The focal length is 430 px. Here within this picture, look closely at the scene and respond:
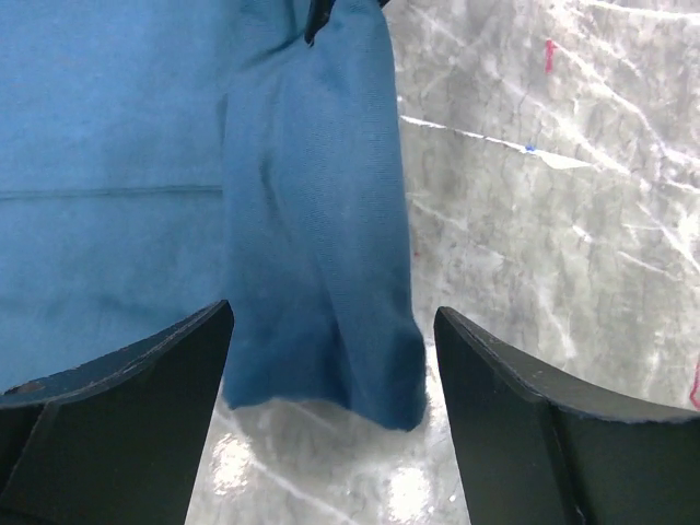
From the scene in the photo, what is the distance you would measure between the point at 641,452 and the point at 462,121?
17.4 cm

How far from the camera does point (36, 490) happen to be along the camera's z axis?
63 mm

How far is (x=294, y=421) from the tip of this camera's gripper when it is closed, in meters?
0.062

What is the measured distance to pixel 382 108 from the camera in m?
0.140

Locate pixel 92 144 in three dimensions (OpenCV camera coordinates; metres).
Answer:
(-0.112, -0.053, 0.185)

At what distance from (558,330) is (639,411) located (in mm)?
137

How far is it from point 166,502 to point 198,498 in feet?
0.299

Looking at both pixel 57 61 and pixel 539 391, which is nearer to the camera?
pixel 539 391

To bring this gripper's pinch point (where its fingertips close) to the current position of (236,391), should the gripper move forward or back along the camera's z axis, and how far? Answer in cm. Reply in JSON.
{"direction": "forward", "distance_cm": 2.8}

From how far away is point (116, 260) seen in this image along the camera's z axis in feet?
0.587

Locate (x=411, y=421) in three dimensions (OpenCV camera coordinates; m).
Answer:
(0.027, 0.066, 0.180)

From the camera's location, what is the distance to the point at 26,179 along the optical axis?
0.594 ft

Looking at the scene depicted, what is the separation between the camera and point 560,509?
0.066 meters

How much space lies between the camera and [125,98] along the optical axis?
0.191m

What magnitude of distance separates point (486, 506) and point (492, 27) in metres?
0.201

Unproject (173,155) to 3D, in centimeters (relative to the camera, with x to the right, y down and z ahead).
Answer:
(-7.6, -4.7, 18.5)

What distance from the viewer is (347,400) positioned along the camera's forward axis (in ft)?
0.595

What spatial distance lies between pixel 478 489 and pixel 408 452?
8.8 centimetres

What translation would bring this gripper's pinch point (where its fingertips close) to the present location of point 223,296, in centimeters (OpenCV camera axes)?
(-4.5, -0.5, 2.7)

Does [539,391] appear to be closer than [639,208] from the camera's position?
Yes

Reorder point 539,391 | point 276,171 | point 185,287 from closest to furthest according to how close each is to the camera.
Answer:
point 539,391, point 276,171, point 185,287

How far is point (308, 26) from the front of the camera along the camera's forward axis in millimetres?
158

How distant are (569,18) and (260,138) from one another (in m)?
0.160

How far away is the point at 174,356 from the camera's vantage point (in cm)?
10.4

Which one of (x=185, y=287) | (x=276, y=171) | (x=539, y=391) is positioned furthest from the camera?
(x=185, y=287)

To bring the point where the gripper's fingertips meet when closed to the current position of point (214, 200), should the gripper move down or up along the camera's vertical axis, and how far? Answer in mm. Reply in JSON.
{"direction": "up", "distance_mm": 45}

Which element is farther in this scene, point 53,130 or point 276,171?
point 53,130
